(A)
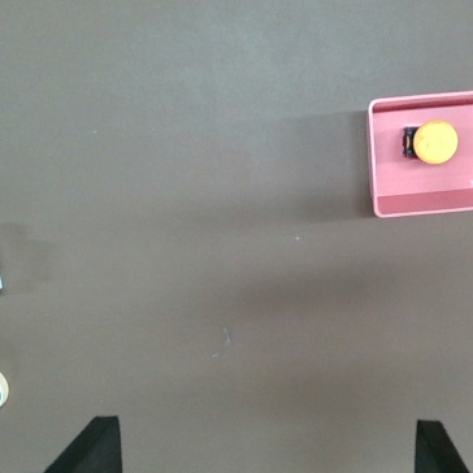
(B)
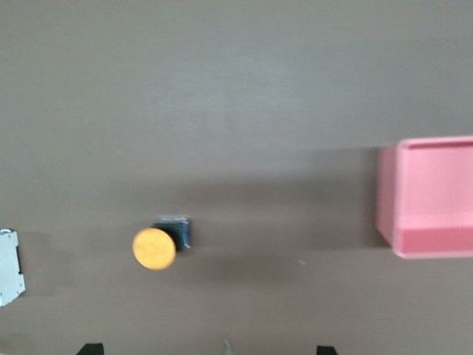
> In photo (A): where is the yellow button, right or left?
right
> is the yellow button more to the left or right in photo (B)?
left
